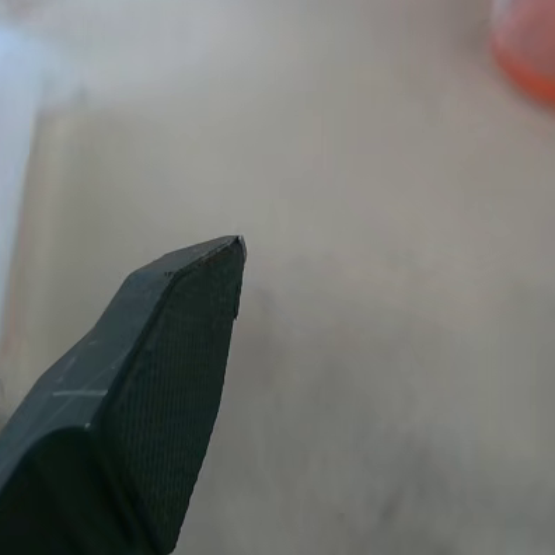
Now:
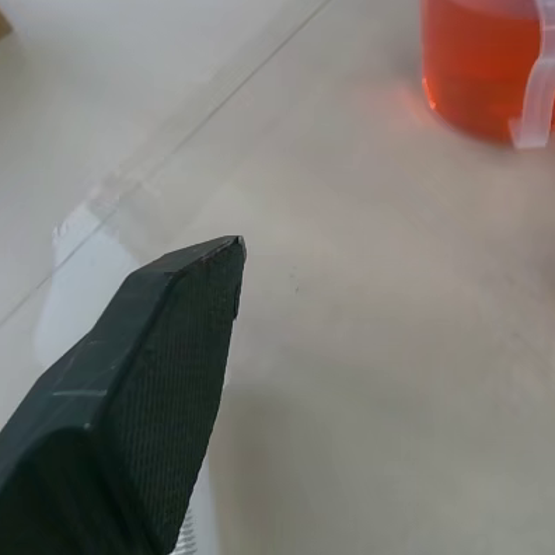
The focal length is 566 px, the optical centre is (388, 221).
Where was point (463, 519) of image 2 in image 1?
[284, 205]
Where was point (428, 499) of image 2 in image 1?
[249, 187]
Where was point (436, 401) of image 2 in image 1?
[282, 108]
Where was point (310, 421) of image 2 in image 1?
[136, 117]
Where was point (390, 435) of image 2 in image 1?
[222, 133]
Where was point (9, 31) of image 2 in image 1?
out of view
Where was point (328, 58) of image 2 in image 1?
out of view
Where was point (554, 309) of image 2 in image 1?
[433, 43]
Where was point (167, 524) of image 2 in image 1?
on the gripper
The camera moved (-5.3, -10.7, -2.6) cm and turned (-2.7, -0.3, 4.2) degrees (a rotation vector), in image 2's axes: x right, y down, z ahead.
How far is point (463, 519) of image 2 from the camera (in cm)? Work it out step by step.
In image 1: (284, 205)
Lens distortion: small
Corrected for the turn = (284, 205) rotated by (2.7, 0.3, -4.2) degrees = (285, 186)
Parallax in y = 186 - 519 = -333 px
Pixels from centre = 186 - 221 = -35 px
Depth = (focal length × move down - pixels from centre × move ahead) / parallax = (566 × (-10.7) - (-35) × (-2.6)) / (-333) = (-6056.2 - 91) / (-333) = -6147.2 / (-333) = 18.5 cm
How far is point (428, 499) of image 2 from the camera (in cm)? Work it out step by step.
In image 1: (249, 187)
Lens distortion: small
Corrected for the turn = (249, 187) rotated by (2.7, 0.3, -4.2) degrees = (249, 170)
Parallax in y = 170 - 499 = -329 px
Pixels from centre = 170 - 221 = -51 px
Depth = (focal length × move down - pixels from centre × move ahead) / parallax = (566 × (-10.7) - (-51) × (-2.6)) / (-329) = (-6056.2 - 132.6) / (-329) = -6188.8 / (-329) = 18.8 cm
